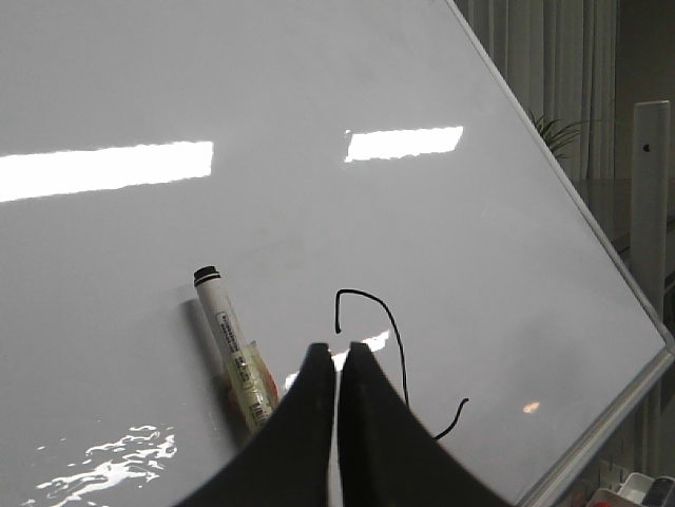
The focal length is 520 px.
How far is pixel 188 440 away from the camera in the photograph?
27.0cm

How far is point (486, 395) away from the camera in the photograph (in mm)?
400

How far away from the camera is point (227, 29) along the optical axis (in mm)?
417

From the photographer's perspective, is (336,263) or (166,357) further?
(336,263)

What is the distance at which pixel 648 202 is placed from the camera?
652mm

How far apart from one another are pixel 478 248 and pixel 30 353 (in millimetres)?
370

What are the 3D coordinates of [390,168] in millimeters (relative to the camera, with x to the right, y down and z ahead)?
(47, -58, 469)

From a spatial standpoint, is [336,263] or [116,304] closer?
[116,304]

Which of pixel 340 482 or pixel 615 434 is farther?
pixel 615 434

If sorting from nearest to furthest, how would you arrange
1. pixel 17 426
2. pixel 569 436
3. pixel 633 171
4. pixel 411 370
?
1. pixel 17 426
2. pixel 411 370
3. pixel 569 436
4. pixel 633 171

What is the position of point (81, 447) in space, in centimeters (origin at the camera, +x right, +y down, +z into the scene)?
(-12.0, 10.0, 24.5)

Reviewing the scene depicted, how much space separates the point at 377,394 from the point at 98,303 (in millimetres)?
230

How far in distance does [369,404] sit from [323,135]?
0.364 metres

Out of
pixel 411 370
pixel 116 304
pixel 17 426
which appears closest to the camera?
pixel 17 426

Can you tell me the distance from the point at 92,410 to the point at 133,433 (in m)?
0.023

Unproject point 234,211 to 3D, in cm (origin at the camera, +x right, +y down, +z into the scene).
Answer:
(-6.9, -1.4, 34.7)

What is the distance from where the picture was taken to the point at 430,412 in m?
0.361

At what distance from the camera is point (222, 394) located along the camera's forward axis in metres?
0.290

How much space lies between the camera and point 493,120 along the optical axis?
2.032ft

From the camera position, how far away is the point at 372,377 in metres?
0.095

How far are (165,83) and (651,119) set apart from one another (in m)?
0.577

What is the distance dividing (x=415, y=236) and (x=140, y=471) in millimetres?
270

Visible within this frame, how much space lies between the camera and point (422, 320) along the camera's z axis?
1.302 feet
